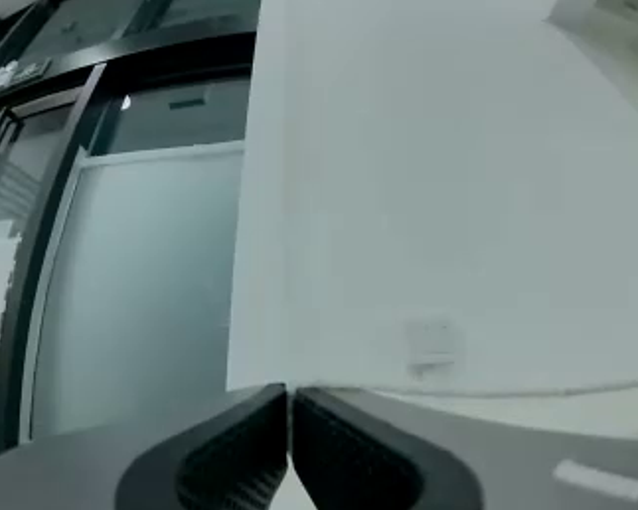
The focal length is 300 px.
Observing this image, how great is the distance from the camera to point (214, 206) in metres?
0.999

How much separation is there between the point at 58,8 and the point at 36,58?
3.935 feet

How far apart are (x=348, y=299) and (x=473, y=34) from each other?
99.5 centimetres

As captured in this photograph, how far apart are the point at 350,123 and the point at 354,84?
5.81 inches

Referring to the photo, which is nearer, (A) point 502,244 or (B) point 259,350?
(B) point 259,350

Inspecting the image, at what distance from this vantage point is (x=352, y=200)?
2.043 ft

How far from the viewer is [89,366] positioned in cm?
82.8

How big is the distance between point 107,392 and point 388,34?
1485 millimetres

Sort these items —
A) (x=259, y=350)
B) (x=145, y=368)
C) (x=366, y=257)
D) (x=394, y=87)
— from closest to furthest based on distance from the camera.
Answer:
(x=259, y=350) → (x=366, y=257) → (x=394, y=87) → (x=145, y=368)

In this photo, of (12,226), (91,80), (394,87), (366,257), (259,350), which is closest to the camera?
(259,350)

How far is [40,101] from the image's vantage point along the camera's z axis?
121.1 cm

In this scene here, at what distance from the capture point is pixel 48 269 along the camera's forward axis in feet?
3.009

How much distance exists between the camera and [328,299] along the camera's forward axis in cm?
56.1

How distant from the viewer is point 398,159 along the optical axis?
0.655 metres

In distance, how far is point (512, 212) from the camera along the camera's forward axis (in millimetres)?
617

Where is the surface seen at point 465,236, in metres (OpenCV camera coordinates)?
(0.307, -0.037, 0.600)

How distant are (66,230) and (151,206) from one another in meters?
0.424

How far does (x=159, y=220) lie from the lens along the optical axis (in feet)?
3.246

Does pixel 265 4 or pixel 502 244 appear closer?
pixel 502 244

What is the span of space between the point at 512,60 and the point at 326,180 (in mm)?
797

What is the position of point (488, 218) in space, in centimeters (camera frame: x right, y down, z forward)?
(37.3, -7.6, 61.2)

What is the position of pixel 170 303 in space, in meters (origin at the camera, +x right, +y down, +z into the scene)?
(-0.479, 0.163, 0.896)

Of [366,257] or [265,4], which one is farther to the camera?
[265,4]
